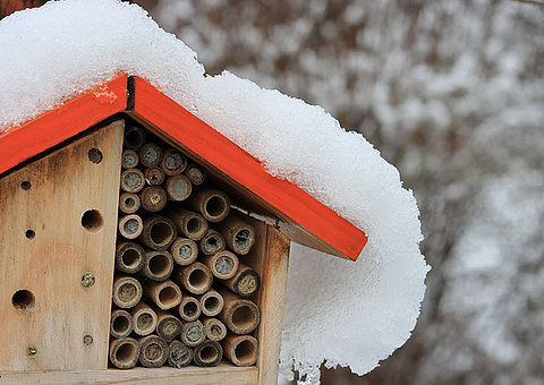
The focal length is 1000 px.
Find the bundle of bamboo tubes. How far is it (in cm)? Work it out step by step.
Position in the image: (179, 264)
Edges: (152, 135), (197, 364)
Apparent size = √((197 − 152)² + (364 − 135)²) = 233 px
Physical size ≈ 14.0 cm
Distance = focal length × physical size ÷ apparent size = 1000 × 14.0 ÷ 233 = 60.1 cm
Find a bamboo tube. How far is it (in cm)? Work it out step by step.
Position in the image: (238, 313)
Edges: (219, 289), (253, 330)
Apparent size = √((253 − 219)² + (330 − 289)²) = 53 px
Physical size ≈ 3.3 cm
Distance = focal length × physical size ÷ apparent size = 1000 × 3.3 ÷ 53 = 62.3 cm
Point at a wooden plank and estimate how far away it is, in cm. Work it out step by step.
Position in the image: (246, 174)
Edges: (130, 88), (357, 254)
Apparent size = √((357 − 130)² + (254 − 88)²) = 281 px
Physical size ≈ 16.0 cm
Distance = focal length × physical size ÷ apparent size = 1000 × 16.0 ÷ 281 = 56.9 cm
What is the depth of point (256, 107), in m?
0.597
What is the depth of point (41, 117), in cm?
53.0
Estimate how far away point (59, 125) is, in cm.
53.3
